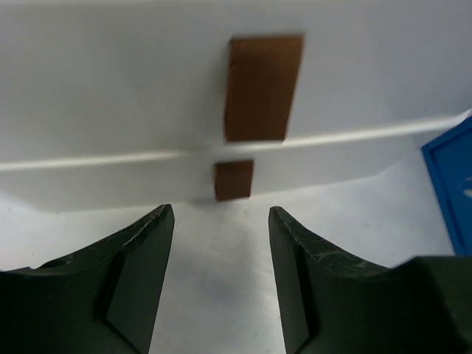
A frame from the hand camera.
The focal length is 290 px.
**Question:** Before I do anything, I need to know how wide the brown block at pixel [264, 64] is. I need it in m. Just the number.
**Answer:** 0.021

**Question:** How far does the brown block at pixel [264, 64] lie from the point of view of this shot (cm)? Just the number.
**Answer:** 8.0

